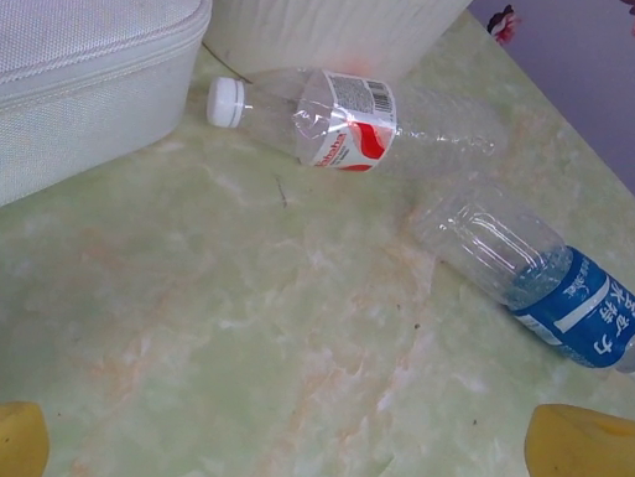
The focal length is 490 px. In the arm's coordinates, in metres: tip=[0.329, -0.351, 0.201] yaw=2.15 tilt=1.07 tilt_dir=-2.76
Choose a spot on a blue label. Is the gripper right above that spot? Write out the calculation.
Blue label: pixel (589, 317)
Going straight down, the gripper lands at: (162, 474)
Error right in the image ≈ 0.259 m
Error up in the image ≈ 0.100 m
Image right, in the arm's axes = (cos(yaw), sin(yaw)) = (cos(2.15), sin(2.15)) = (-0.547, 0.837)
Image up, in the arm's axes = (-sin(yaw), cos(yaw)) = (-0.837, -0.547)
Move = error right × image right + error up × image up = 0.259 × (-0.547, 0.837) + 0.100 × (-0.837, -0.547) = (-0.225, 0.162) m
Target = tip + move = (0.329, -0.351) + (-0.225, 0.162) = (0.104, -0.189) m
Distance to move = √((-0.225)² + 0.162²) = 0.277 m
Lined up (within 0.02 m)? 0.277 ≥ 0.02, so no
